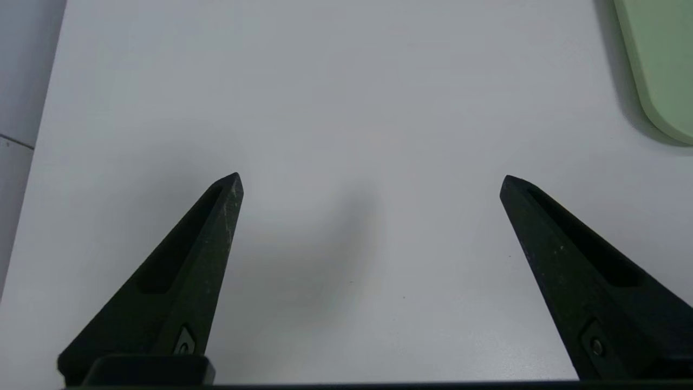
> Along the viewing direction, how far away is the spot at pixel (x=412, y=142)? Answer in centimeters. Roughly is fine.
about 24 cm
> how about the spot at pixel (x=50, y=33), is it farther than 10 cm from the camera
yes
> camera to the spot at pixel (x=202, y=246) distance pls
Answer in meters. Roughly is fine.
about 0.09 m
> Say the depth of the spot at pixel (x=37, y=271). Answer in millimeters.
about 229 mm
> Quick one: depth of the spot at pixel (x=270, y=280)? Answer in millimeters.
about 218 mm
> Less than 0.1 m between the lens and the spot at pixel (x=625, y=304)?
yes
